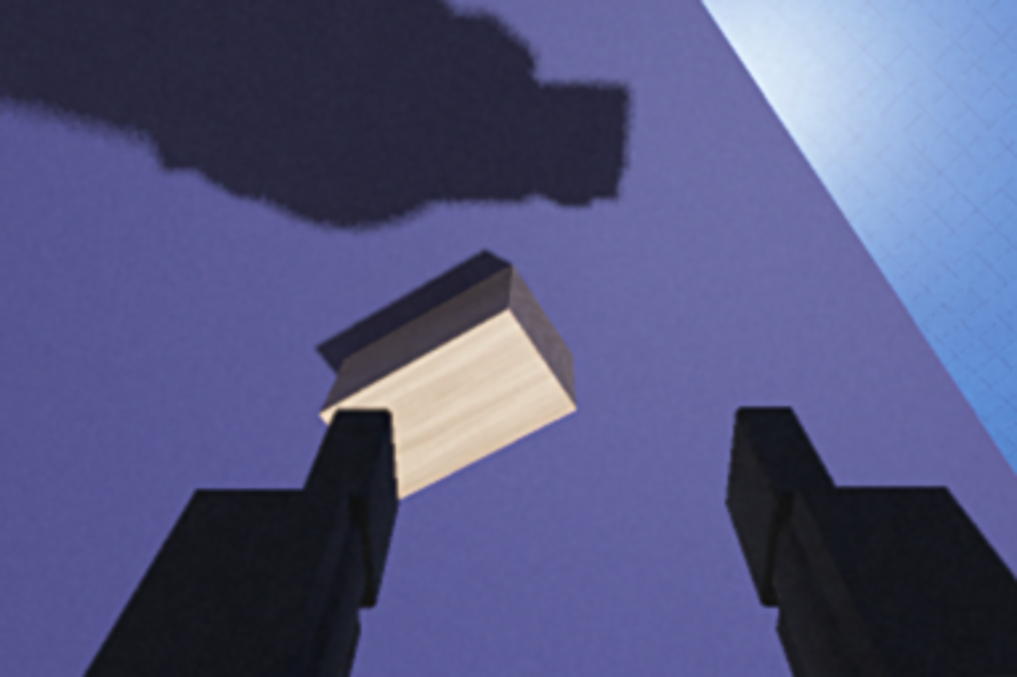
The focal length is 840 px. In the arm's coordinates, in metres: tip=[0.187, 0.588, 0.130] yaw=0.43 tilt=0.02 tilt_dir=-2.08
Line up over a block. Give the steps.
Block: at (463, 378)
Going straight down, the gripper lands at: (555, 231)
Error right in the image ~ -0.025 m
Error up in the image ~ -0.031 m
Image right, in the arm's axes = (cos(yaw), sin(yaw)) = (cos(0.43), sin(0.43)) = (0.909, 0.417)
Image up, in the arm's axes = (-sin(yaw), cos(yaw)) = (-0.417, 0.909)
Move = error right * image right + error up * image up = -0.025 * (0.909, 0.417) + (-0.031) * (-0.417, 0.909) = (-0.010, -0.039) m
Goal = tip + move = (0.187, 0.588) + (-0.010, -0.039) = (0.177, 0.549) m
Length of the move = sqrt((-0.010)**2 + (-0.039)**2) = 0.040 m
Already lined up (within 0.02 m)? 0.040 >= 0.02, so no
